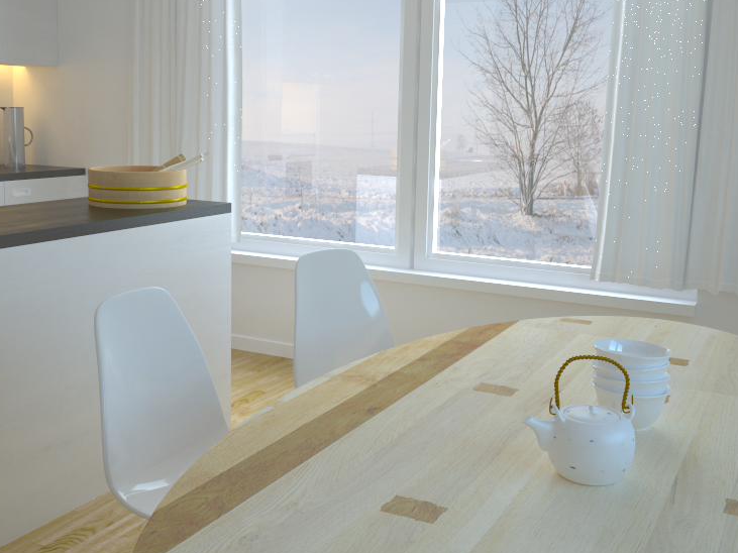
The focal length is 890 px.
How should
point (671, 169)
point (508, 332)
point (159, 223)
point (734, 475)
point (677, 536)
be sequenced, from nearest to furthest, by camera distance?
point (677, 536)
point (734, 475)
point (508, 332)
point (159, 223)
point (671, 169)

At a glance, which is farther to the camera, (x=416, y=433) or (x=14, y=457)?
(x=14, y=457)

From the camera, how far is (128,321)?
211 centimetres

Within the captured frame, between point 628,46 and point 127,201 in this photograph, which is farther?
point 628,46

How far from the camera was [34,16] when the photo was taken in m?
5.08

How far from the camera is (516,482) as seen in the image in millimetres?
1515

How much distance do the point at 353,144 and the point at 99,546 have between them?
2461 millimetres

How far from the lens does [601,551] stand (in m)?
1.29

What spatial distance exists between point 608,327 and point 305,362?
2.93ft

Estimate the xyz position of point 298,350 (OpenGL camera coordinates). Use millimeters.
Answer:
(-209, -218, -2657)

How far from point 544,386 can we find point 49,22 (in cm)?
426

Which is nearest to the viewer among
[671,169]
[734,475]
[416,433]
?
[734,475]

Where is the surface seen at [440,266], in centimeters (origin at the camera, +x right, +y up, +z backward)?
(35, 5, -442)

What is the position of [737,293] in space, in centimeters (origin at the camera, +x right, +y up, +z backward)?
(150, -7, -367)

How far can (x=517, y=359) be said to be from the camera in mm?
2251

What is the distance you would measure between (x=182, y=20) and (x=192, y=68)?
26cm

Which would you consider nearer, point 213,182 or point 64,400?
point 64,400

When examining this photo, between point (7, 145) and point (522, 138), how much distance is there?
3.07m

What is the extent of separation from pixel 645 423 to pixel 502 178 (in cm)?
260

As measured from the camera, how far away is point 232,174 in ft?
15.6

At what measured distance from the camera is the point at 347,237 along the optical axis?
15.3ft

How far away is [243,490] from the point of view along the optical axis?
57.4 inches

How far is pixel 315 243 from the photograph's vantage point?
15.6ft
